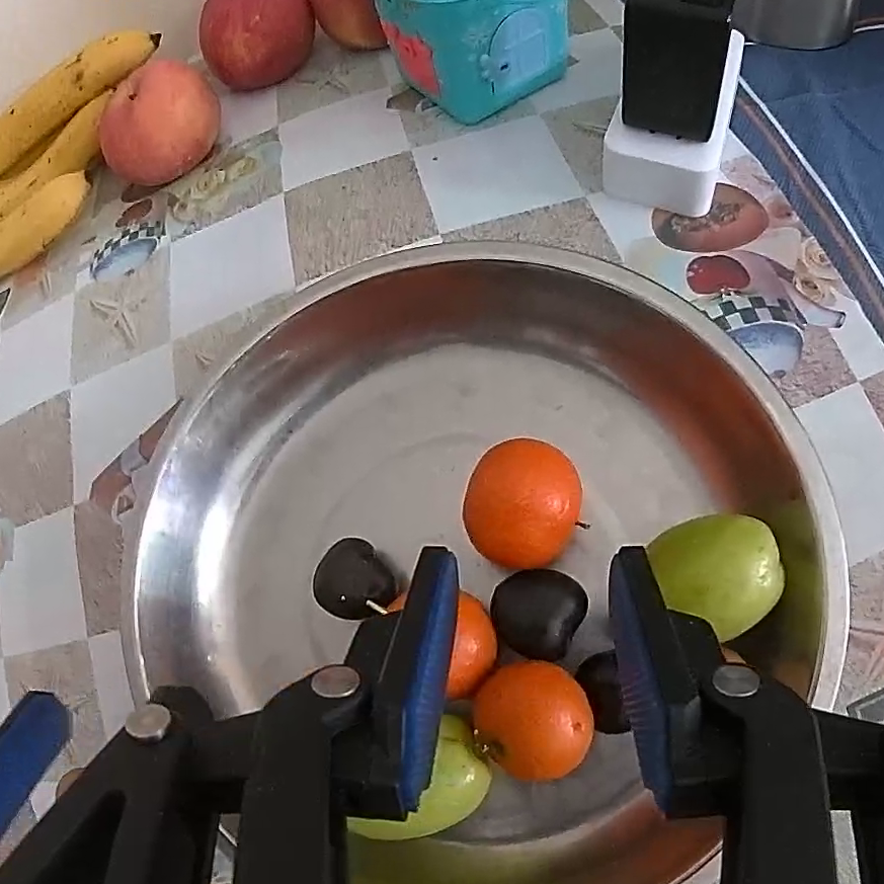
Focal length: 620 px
If the orange seen at (521, 503) were spun around to face directly away from the green fruit seen at (719, 567), which side of the picture would it be facing, right or left?
Answer: Left
Turned a quarter turn counterclockwise, would the green fruit seen at (719, 567) sit above the orange seen at (521, 503) in the picture?
Answer: Yes
